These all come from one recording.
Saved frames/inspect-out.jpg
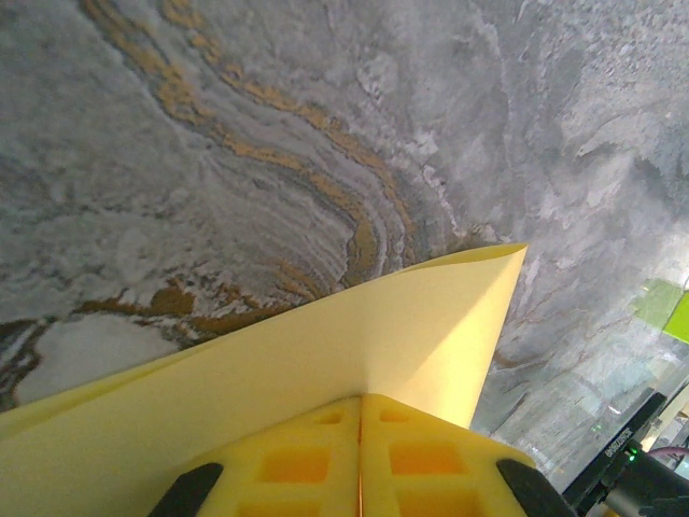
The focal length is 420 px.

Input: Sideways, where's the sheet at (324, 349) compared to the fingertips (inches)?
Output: left: 0.2 inches
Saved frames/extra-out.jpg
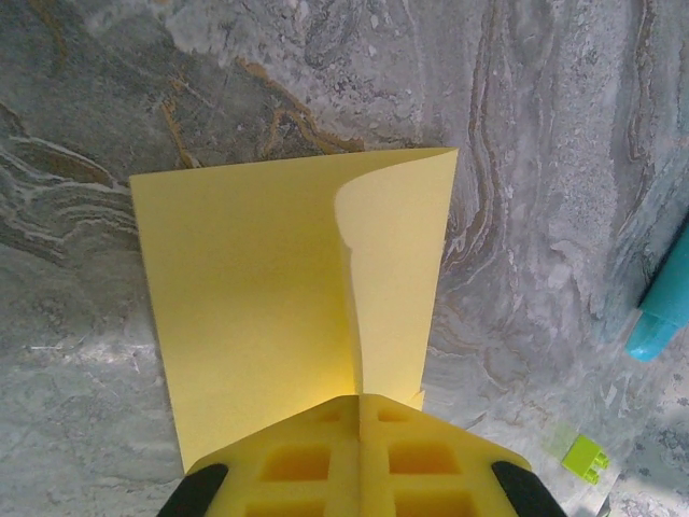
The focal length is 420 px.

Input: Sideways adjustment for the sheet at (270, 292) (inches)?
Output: left: 0.9 inches
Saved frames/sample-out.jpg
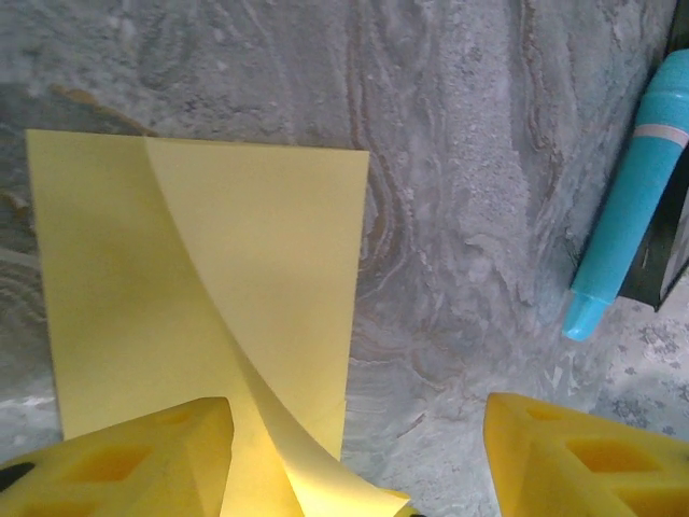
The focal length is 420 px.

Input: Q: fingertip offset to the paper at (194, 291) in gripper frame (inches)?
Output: left: 1.8 inches, up: 0.5 inches, forward: 1.3 inches
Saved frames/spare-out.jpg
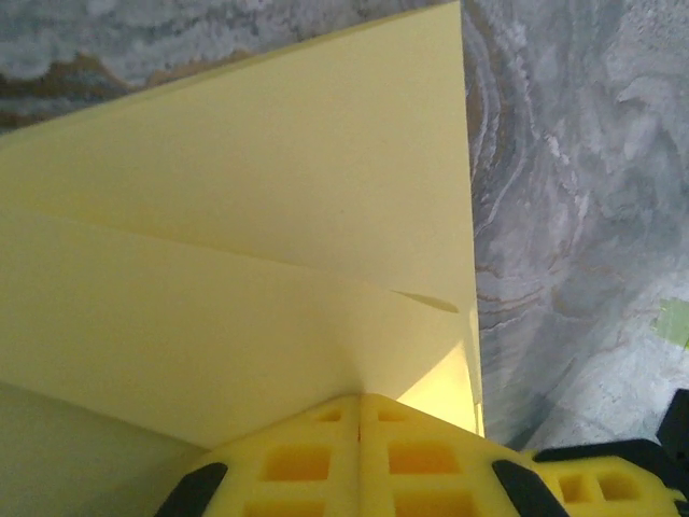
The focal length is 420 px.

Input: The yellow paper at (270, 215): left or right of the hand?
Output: left
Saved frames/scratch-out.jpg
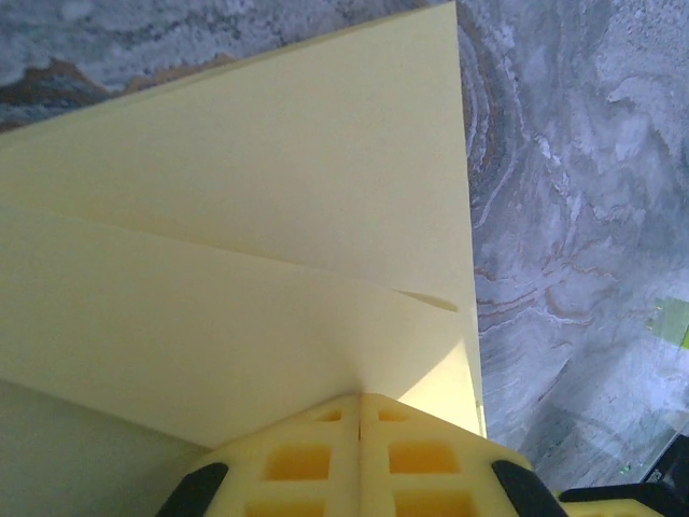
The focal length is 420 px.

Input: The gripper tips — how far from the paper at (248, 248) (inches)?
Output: roughly 1.9 inches
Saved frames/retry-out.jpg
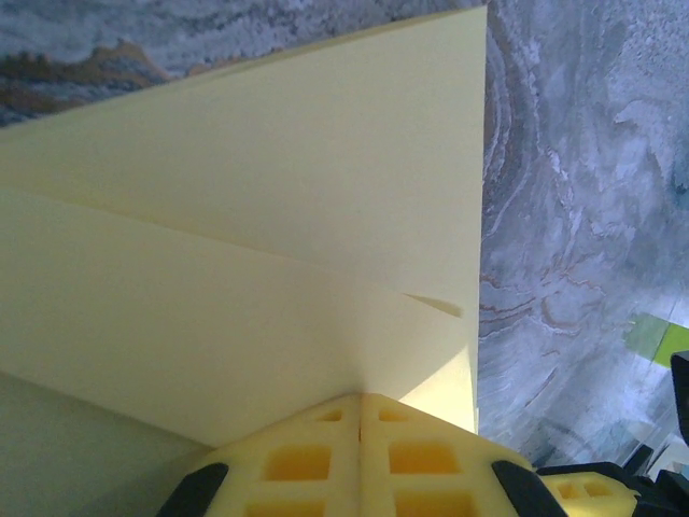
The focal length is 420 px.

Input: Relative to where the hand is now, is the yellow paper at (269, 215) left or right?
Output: left
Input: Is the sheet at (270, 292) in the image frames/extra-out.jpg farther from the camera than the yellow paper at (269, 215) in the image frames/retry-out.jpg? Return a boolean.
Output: true
